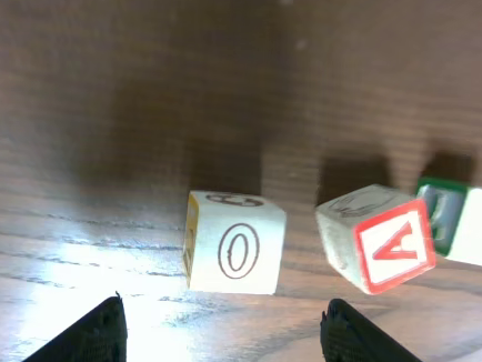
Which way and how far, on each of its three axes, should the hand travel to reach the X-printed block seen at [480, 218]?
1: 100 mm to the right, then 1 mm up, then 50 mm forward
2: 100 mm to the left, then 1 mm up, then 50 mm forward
1
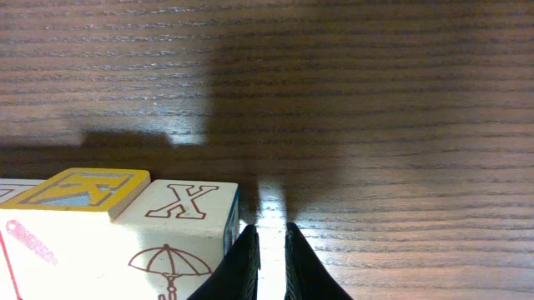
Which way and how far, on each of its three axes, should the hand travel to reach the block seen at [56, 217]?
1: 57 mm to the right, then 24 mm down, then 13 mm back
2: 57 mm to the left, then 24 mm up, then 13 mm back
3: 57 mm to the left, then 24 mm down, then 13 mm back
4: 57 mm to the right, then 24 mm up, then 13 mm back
2
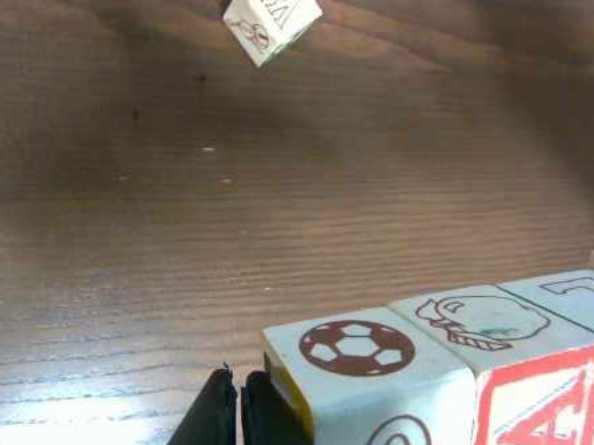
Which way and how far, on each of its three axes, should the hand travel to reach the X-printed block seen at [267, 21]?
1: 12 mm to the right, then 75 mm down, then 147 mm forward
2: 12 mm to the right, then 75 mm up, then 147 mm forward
2
